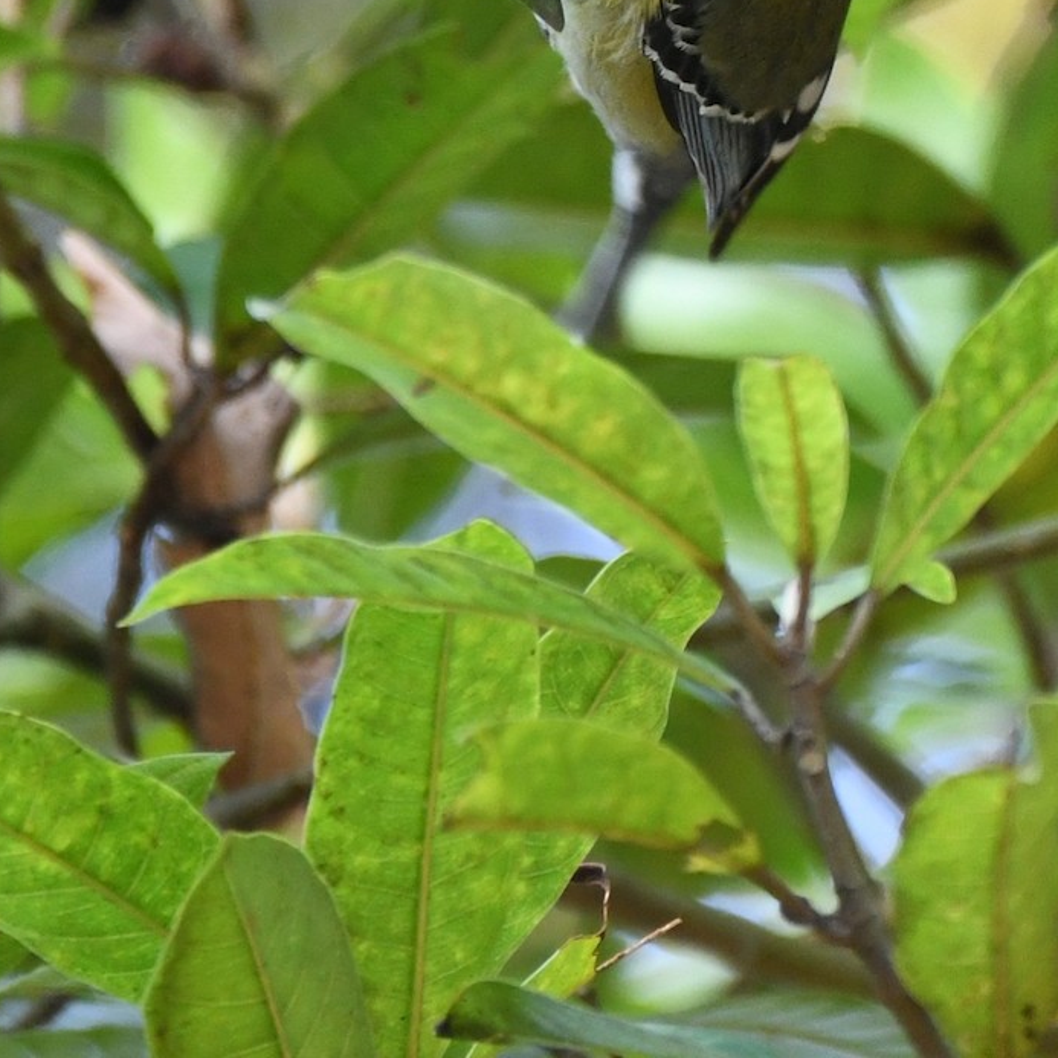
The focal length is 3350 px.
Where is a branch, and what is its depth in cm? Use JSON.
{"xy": [16, 628], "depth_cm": 65.5}
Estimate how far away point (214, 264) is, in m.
0.649
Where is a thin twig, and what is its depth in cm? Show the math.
Pixel: (135, 548)
Edge pixels: (116, 744), (205, 373)
Size in pixels = √((205 − 116)² + (744 − 373)²) = 382 px
Physical size ≈ 6.9 cm
Depth = focal length × physical size / size in pixels = 3350 × 6.9 / 382 = 60.5 cm
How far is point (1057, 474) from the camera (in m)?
0.776
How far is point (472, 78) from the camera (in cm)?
62.4
